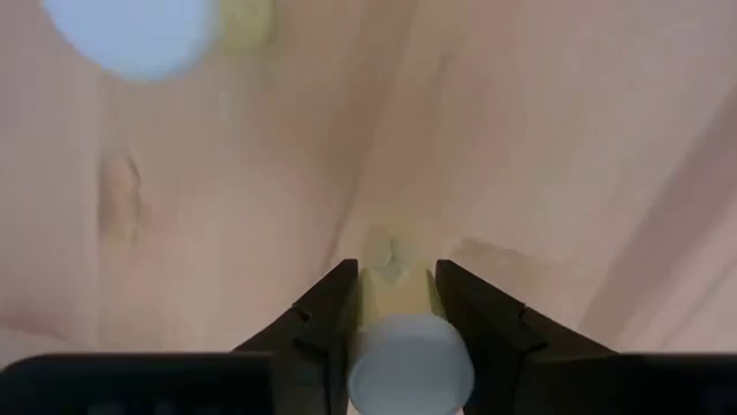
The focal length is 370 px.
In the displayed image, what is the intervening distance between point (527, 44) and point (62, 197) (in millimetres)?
182

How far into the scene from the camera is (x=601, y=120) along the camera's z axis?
0.13 m

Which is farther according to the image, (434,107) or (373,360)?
(434,107)

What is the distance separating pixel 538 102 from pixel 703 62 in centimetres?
5.5

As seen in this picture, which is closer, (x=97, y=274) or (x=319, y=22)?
(x=319, y=22)

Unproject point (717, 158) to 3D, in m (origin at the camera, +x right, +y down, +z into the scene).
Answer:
(0.134, -0.019, 0.141)

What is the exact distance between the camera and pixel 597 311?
175 millimetres

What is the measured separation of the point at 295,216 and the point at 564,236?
113 mm

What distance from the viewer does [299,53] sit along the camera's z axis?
124mm

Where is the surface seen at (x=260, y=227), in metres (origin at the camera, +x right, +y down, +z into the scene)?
(-0.043, 0.008, 0.152)

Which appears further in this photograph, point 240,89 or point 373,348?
point 240,89

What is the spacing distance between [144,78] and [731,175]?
0.20 metres

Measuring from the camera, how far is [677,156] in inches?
5.51

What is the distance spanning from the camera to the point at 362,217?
151mm

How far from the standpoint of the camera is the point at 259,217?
150mm

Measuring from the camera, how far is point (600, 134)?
0.14m

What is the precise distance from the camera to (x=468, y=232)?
15.5cm
